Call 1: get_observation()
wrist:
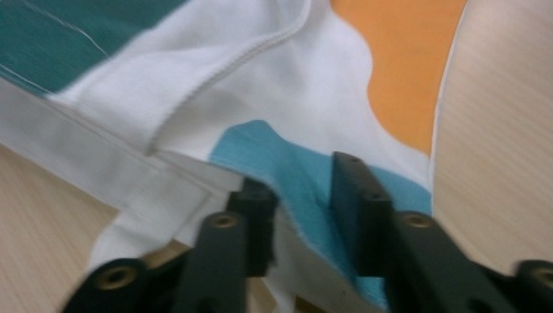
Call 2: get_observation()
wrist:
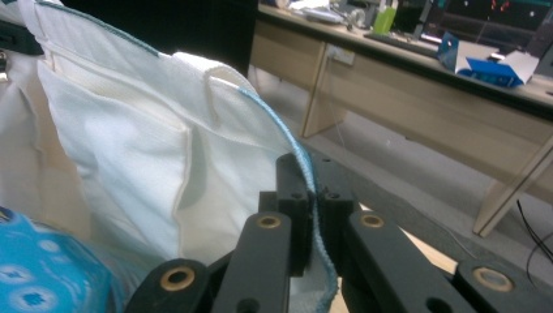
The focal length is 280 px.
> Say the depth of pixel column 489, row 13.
Approximately 60.0 in
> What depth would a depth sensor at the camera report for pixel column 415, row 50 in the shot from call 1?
Approximately 8.3 in
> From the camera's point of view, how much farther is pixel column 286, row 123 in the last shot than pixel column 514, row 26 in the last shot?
Approximately 30.4 in
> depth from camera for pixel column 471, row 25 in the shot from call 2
Approximately 62.6 in
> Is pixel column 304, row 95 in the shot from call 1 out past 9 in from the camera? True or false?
False
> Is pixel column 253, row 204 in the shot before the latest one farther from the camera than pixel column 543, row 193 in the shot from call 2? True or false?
False
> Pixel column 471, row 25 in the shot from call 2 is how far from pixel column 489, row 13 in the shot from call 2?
Approximately 3.6 in
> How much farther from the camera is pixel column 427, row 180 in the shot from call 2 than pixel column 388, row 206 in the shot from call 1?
73.0 in
